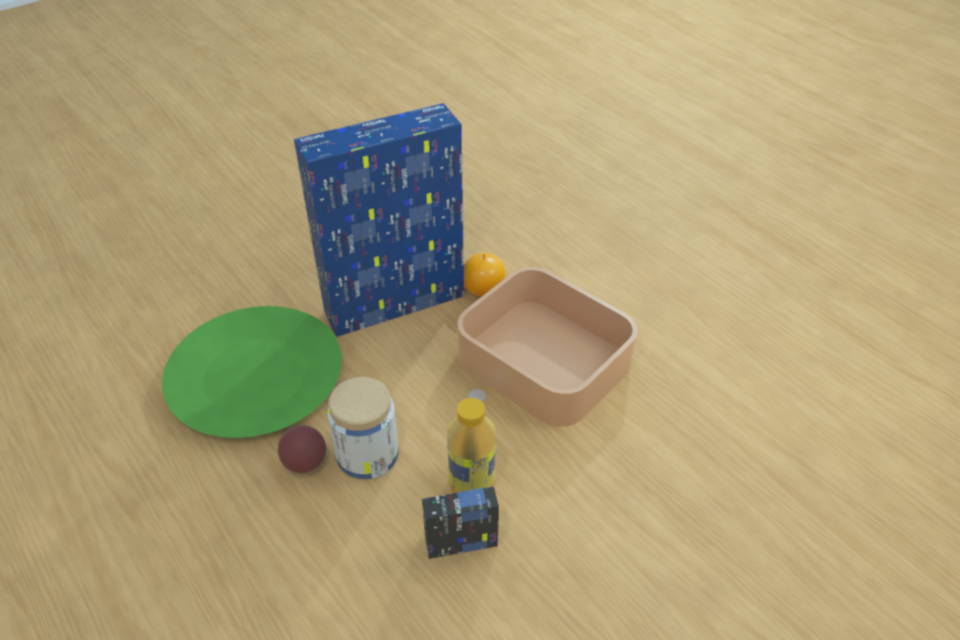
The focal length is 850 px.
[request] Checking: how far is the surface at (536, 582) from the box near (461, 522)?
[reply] 0.4 feet
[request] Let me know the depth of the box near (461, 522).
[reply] 2.9 feet
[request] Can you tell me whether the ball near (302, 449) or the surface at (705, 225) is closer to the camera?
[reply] the ball near (302, 449)
